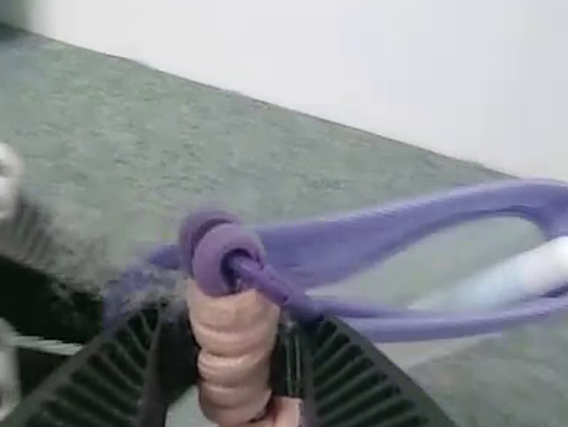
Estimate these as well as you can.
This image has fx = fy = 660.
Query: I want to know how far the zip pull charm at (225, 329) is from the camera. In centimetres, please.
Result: Approx. 11.8cm
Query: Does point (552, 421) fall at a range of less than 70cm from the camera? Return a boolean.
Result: True
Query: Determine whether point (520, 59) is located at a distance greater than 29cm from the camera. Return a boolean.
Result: True
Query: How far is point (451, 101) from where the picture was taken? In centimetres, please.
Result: Approx. 51.9cm
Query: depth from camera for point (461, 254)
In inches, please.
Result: Approx. 17.4in
